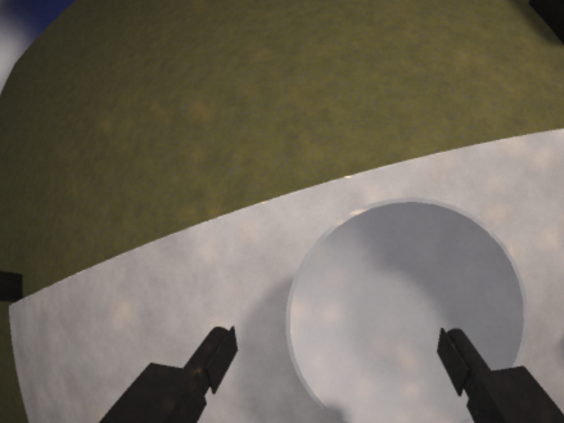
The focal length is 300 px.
Give the depth of the bowl @ <397, 313> relative to the camera. Report lengths in meters. Answer: 0.184
Please estimate how far the point at <285, 97> lies from the point at <549, 225>. Report lengths in meters. Answer: 1.004
Along the viewing direction, how far away is the point at <549, 225> (meters)? Answer: 0.166
how far away is the point at <198, 286> from the bowl @ <397, 313>
Report lengths in meters. Answer: 0.160
